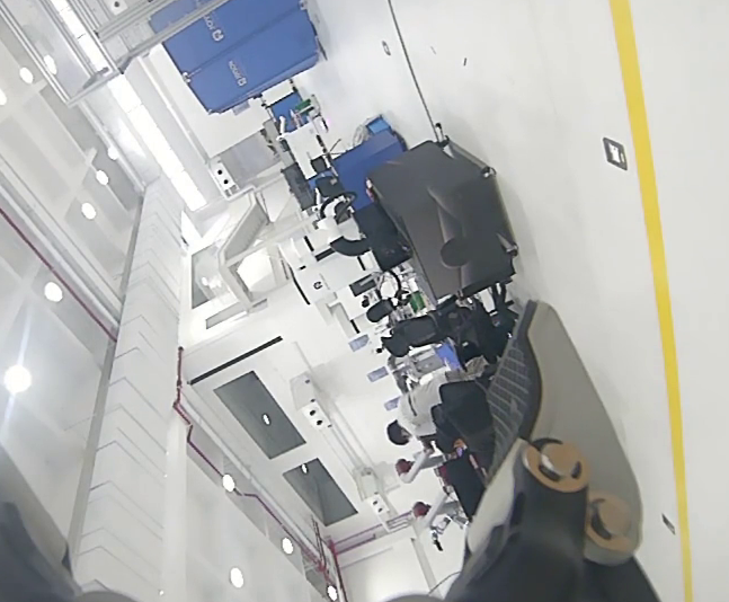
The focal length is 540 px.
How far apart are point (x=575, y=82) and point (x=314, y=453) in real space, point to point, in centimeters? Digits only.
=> 746.0
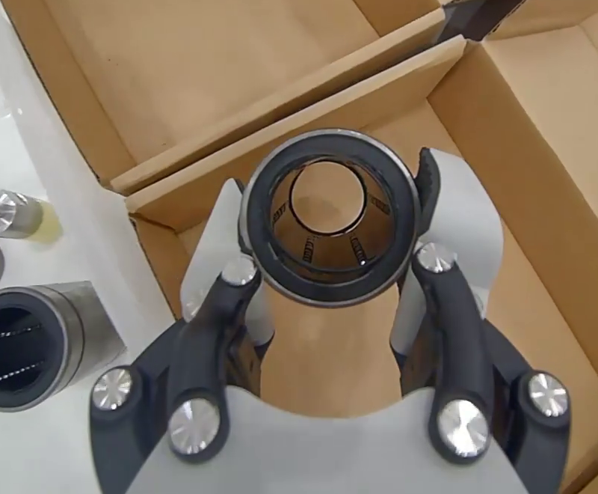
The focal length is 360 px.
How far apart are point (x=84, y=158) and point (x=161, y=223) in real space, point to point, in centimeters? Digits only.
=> 5.4
